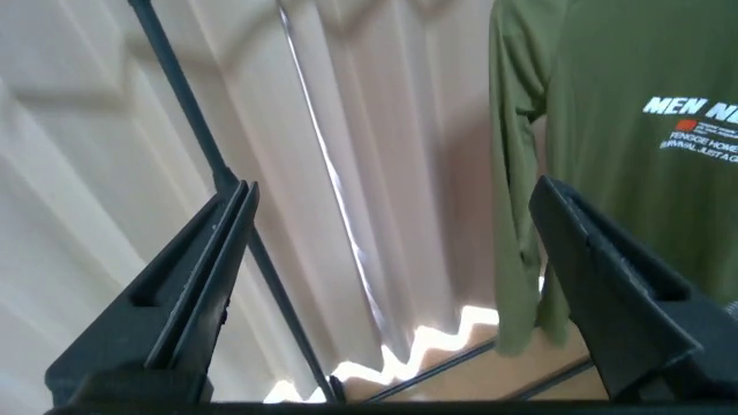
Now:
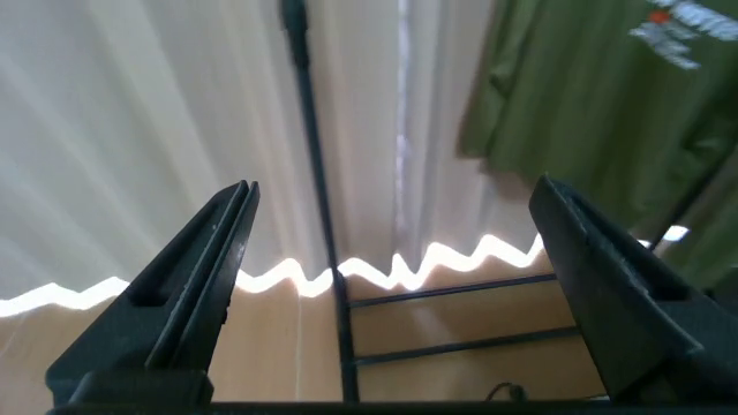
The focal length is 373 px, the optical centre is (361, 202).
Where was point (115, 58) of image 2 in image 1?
[83, 245]
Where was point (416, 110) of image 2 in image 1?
[361, 222]
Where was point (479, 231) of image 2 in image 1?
[458, 304]
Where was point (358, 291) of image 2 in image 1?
[357, 394]
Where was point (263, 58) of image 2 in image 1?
hidden
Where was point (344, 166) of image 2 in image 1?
[312, 281]
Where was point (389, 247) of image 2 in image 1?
[374, 342]
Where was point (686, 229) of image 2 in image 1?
hidden
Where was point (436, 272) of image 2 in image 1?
[428, 357]
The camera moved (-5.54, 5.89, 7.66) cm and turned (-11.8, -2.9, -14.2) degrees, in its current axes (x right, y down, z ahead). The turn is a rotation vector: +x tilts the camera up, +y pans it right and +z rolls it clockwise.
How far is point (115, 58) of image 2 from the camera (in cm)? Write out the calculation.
In image 1: (83, 245)
Lens distortion: small
With the camera's turn undone = (83, 245) rotated by (11.8, 2.9, 14.2) degrees = (114, 103)
Disparity in y = 103 - 58 = 45 px
Pixels from centre = 103 - 202 = -99 px
Depth = (focal length × move down - pixels from centre × move ahead) / disparity = (373 × 5.89 - (-99) × 7.66) / 45 = (2196.97 - (-758.34)) / 45 = 2955.31 / 45 = 65.7 cm
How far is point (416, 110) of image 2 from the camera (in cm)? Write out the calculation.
In image 1: (361, 222)
Lens distortion: small
With the camera's turn undone = (361, 222) rotated by (11.8, 2.9, 14.2) degrees = (384, 147)
Disparity in y = 147 - 110 = 37 px
Pixels from centre = 147 - 202 = -55 px
Depth = (focal length × move down - pixels from centre × move ahead) / disparity = (373 × 5.89 - (-55) × 7.66) / 37 = (2196.97 - (-421.3)) / 37 = 2618.27 / 37 = 70.8 cm
